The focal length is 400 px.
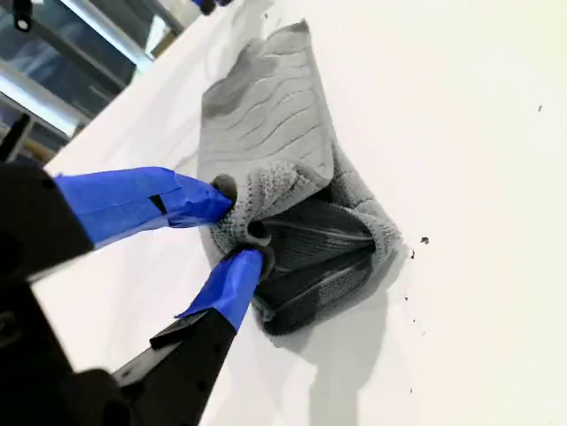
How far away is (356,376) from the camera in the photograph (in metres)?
0.171

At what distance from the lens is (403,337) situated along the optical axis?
0.167m

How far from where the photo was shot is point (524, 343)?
139 millimetres

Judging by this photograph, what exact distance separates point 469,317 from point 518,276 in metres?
0.024

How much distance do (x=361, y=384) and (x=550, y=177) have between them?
0.377ft

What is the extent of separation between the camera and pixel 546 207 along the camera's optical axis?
158 millimetres

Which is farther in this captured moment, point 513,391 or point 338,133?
point 338,133

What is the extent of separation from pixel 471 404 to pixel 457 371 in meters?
0.012

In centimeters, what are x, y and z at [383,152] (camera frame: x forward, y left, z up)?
(22.7, -5.5, 3.4)

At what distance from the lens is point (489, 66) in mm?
213

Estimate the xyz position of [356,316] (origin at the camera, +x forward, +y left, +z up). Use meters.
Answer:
(0.185, -0.032, -0.048)

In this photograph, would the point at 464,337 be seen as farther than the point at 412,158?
No

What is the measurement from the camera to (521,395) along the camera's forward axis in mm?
133

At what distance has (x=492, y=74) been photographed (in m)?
0.208

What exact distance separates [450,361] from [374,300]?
0.042 metres

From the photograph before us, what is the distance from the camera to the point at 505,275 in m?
0.155

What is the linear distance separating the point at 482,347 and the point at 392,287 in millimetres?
45

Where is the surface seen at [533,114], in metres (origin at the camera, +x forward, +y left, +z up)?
(0.181, -0.111, 0.044)

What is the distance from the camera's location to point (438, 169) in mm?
198

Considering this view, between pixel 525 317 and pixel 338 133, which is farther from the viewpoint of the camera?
pixel 338 133

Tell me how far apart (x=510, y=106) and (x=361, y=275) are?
10.8cm
